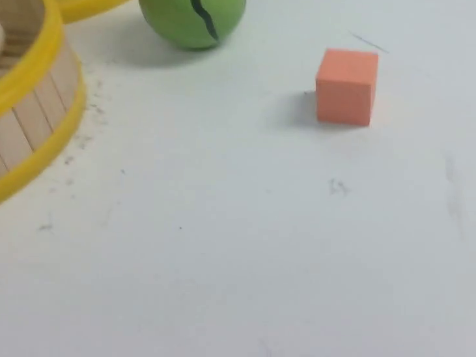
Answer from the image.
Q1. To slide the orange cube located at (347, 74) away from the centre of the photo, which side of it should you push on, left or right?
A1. Left

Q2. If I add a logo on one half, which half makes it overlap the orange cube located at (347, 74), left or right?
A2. Right

